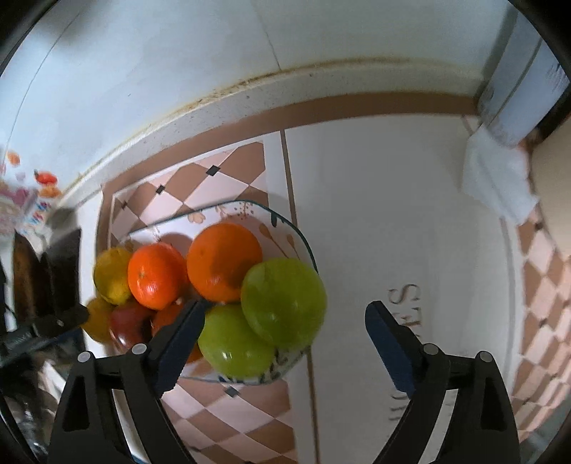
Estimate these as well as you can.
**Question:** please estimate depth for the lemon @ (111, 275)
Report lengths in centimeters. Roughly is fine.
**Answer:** About 16 centimeters.

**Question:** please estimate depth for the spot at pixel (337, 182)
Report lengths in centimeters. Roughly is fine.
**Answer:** About 18 centimeters.

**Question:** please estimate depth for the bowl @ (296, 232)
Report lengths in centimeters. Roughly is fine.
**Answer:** About 16 centimeters.

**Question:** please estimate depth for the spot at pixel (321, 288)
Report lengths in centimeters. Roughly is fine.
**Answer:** About 12 centimeters.

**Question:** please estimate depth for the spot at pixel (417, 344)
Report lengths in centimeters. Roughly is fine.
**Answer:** About 7 centimeters.

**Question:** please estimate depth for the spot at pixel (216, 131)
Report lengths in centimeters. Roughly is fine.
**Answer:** About 22 centimeters.

